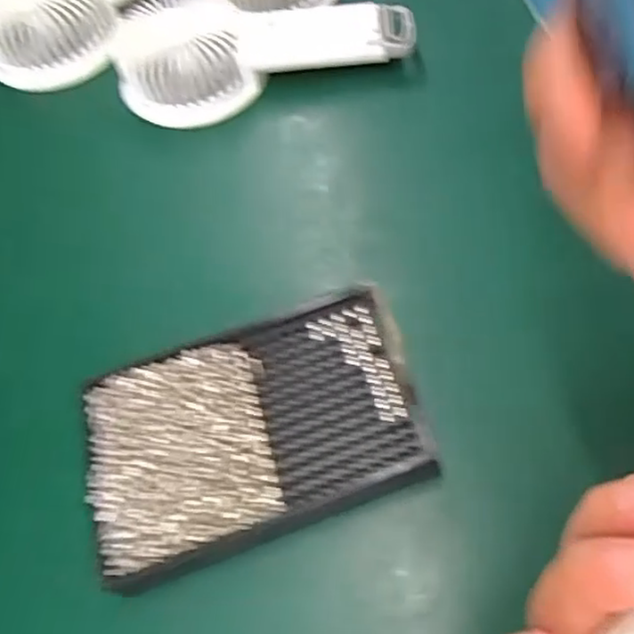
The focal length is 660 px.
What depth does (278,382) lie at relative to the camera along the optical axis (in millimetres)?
311

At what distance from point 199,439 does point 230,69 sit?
0.727 ft

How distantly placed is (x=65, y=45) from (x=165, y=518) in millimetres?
314

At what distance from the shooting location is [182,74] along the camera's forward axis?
0.389 metres

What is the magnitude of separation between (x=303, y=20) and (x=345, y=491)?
10.85 inches

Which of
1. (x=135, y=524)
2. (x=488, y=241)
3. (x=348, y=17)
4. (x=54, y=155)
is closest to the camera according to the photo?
(x=135, y=524)

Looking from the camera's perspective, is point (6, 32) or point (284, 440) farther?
point (6, 32)

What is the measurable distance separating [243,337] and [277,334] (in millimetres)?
16

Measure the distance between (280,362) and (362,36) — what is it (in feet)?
0.679

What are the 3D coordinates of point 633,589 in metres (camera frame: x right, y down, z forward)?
(0.072, 0.061, 0.149)

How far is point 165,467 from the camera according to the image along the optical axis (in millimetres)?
291

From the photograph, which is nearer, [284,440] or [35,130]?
[284,440]

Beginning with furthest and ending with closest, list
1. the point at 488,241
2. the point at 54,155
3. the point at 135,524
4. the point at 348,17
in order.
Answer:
the point at 54,155
the point at 348,17
the point at 488,241
the point at 135,524

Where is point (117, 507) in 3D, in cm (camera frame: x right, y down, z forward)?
(-7.7, 7.4, 28.8)

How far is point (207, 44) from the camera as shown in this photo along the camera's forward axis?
1.277 feet

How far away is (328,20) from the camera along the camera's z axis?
0.391 metres

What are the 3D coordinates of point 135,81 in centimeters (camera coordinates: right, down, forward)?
(-10.7, -14.2, 40.4)

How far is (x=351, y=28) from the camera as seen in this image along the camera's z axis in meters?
0.387

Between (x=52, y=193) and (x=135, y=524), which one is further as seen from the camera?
(x=52, y=193)

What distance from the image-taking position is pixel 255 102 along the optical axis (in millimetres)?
418

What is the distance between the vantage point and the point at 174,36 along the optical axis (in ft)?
1.295

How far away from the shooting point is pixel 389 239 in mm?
352

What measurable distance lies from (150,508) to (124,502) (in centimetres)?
1.1
